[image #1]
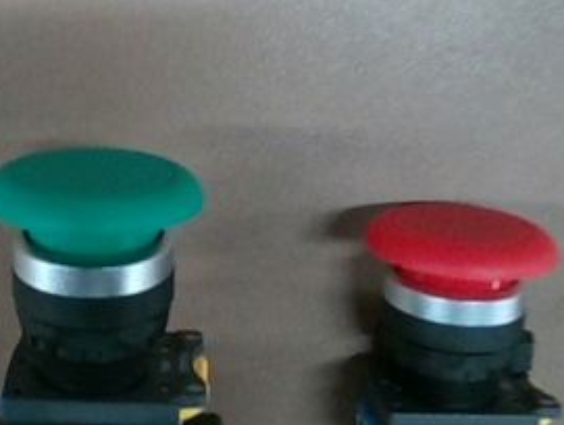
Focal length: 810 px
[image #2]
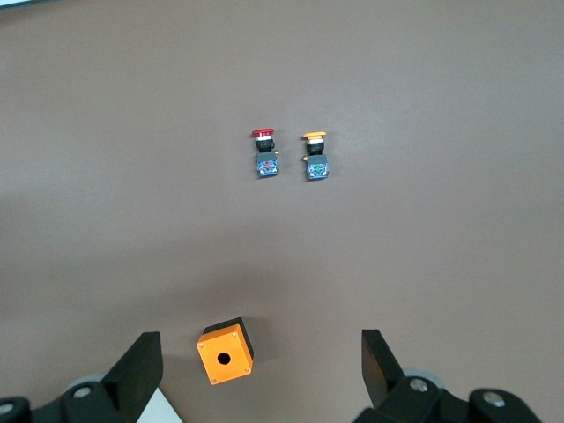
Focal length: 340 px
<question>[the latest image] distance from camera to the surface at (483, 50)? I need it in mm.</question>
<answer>568 millimeters</answer>
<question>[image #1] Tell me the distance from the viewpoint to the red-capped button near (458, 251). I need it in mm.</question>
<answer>169 millimeters</answer>
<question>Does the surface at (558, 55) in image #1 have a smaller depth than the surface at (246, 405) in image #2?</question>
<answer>yep</answer>
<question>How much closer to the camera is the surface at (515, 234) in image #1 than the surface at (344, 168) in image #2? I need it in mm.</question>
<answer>416 millimeters</answer>
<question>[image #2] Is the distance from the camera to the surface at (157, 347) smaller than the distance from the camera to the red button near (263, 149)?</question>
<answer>yep</answer>
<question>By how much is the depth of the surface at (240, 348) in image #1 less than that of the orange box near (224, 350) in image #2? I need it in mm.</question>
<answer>370 millimeters</answer>
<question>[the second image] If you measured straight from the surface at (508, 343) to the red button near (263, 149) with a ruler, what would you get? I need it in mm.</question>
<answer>572 millimeters</answer>
